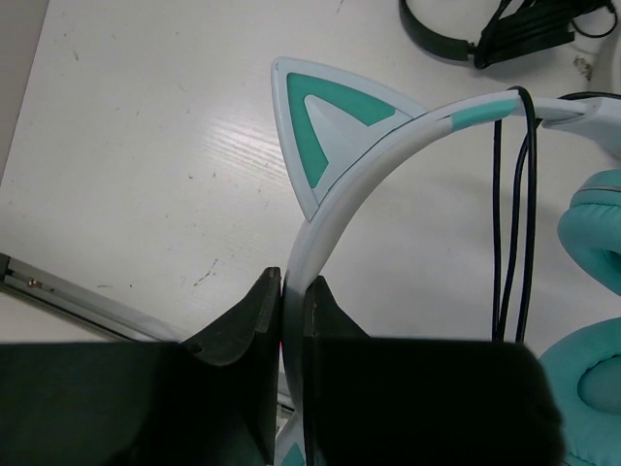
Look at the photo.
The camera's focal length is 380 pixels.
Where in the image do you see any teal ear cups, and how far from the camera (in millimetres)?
(592, 244), 165 mm
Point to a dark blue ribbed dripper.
I can't answer that: there isn't a dark blue ribbed dripper in the photo.
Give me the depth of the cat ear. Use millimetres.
119 mm
